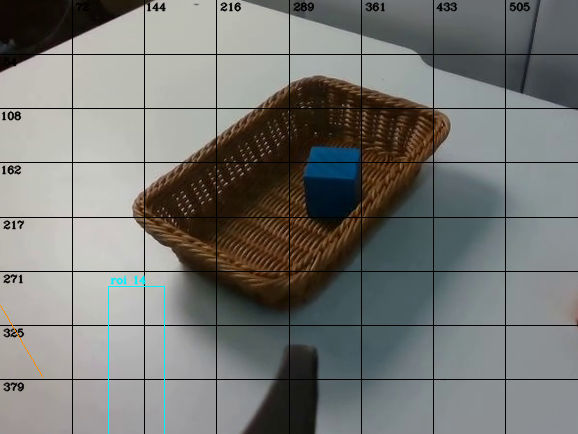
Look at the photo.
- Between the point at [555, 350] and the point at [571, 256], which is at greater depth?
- The point at [571, 256].
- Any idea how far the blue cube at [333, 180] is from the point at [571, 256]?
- 9.0 in.
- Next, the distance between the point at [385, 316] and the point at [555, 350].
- 5.4 in.
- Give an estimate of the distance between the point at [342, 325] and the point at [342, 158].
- 6.7 in.
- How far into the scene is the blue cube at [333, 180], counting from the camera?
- 22.3 in.
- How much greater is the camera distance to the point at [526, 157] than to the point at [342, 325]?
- 6.4 in.
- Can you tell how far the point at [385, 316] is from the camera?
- 20.2 in.
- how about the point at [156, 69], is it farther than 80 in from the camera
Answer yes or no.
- No.
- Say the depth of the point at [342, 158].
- 23.0 in.
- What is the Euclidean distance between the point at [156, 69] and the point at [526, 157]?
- 21.0 in.
